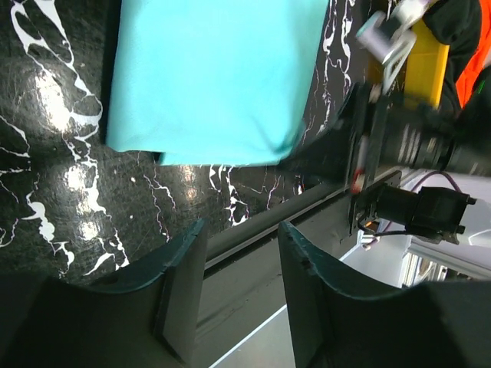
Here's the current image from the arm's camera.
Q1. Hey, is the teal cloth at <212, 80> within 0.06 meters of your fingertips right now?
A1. Nope

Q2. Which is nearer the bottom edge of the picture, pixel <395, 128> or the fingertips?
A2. The fingertips

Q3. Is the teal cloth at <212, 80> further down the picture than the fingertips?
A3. Nope

